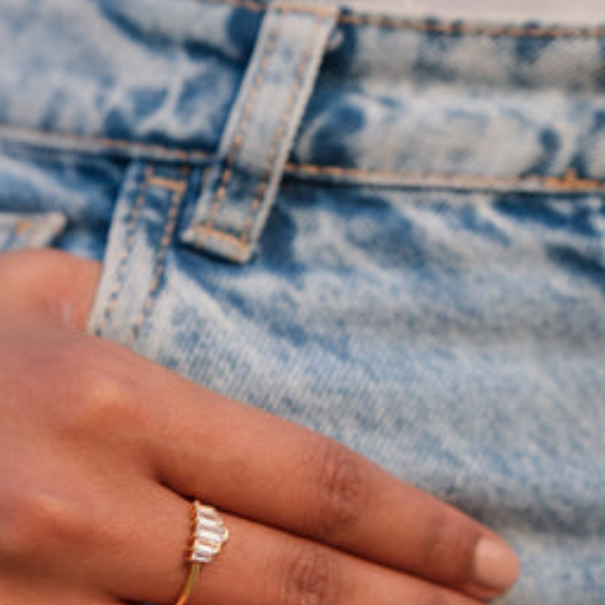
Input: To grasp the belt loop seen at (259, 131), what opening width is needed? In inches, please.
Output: Just about 0.5 inches.
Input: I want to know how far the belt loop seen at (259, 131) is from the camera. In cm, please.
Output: 32.2 centimeters, roughly.
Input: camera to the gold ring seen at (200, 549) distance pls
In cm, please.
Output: The camera is 30.8 centimeters from the gold ring seen at (200, 549).
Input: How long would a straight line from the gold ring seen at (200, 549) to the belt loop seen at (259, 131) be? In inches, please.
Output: Around 3.1 inches.
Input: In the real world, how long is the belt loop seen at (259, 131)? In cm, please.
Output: I'd put the belt loop seen at (259, 131) at 5.1 centimeters.
